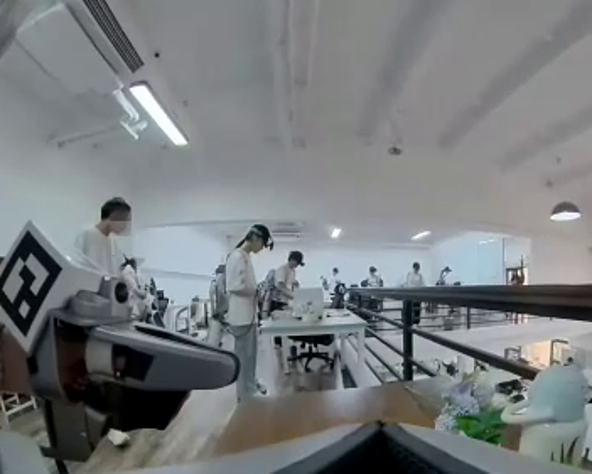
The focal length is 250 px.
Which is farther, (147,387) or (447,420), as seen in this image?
(447,420)

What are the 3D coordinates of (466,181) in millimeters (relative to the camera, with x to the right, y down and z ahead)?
(2868, -1135, 3898)

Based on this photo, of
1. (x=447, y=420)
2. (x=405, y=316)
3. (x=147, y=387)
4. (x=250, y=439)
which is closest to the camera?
(x=147, y=387)

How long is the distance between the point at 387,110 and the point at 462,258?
117.74 inches

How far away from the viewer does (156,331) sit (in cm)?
20.6

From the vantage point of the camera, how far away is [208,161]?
14.349 ft

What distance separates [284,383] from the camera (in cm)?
249.2

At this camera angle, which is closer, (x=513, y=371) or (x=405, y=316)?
(x=513, y=371)

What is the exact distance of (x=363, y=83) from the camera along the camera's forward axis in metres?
3.046

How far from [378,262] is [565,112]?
396.4 centimetres

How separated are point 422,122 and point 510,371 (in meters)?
3.954

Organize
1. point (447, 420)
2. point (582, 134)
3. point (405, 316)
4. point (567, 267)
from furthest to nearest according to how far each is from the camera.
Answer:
point (567, 267) → point (582, 134) → point (405, 316) → point (447, 420)

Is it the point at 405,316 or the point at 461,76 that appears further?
the point at 461,76

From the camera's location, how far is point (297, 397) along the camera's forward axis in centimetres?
59.7

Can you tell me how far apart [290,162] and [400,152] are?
1712mm

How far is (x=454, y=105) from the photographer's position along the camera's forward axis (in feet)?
10.080

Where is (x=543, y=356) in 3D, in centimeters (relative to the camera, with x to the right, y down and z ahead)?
(436.4, 197.0, 279.3)

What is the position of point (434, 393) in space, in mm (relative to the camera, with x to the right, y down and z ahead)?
(332, 389, 491)

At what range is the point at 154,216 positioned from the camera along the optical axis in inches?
175.92

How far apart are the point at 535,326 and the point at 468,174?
3106mm

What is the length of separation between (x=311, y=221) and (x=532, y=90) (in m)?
3.658

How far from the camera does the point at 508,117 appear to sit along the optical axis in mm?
2868

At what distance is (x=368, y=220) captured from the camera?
4065mm
